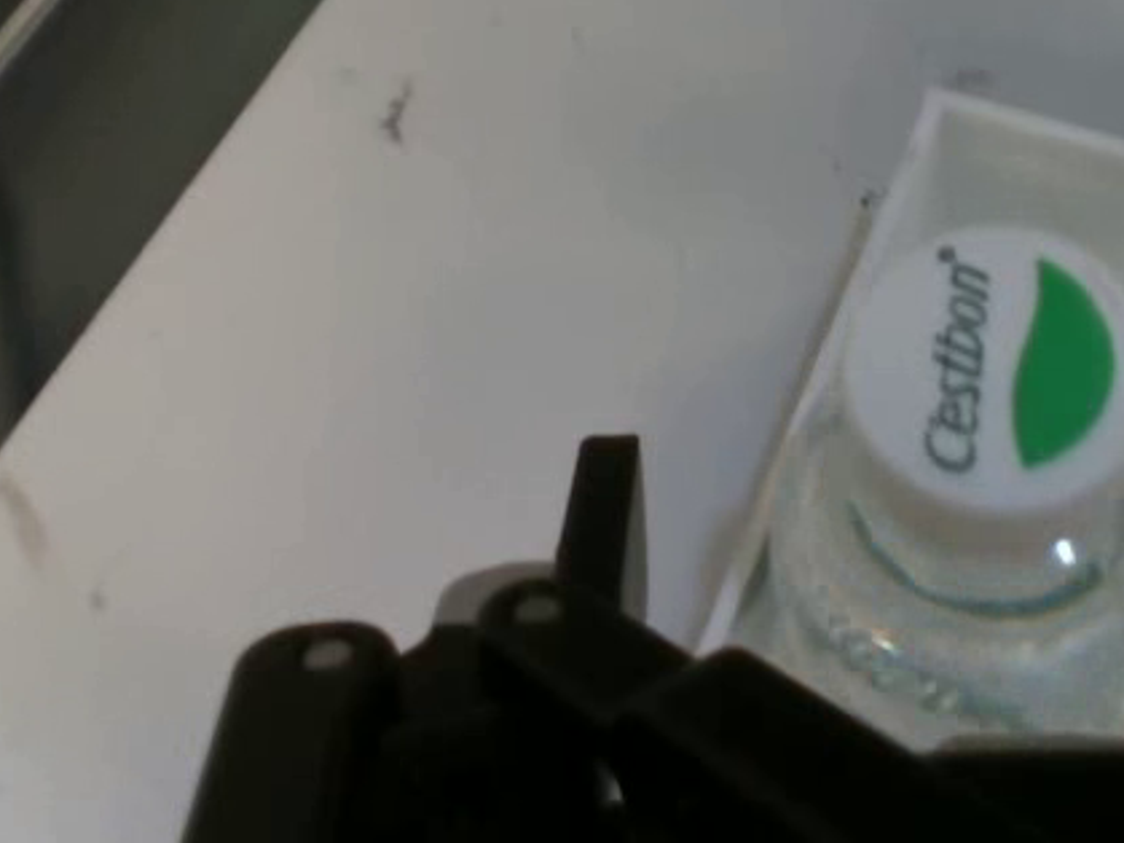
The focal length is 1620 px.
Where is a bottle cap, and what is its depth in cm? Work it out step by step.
Location: (1001, 379)
Edges: (944, 238), (1060, 536)
Size in pixels = √((1060 - 944)² + (536 - 238)²) = 320 px
Physical size ≈ 3.2 cm
Depth = focal length × physical size / size in pixels = 1620 × 3.2 / 320 = 16.2 cm
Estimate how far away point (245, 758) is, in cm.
11.0
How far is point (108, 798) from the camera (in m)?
0.355
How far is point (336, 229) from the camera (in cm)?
41.1
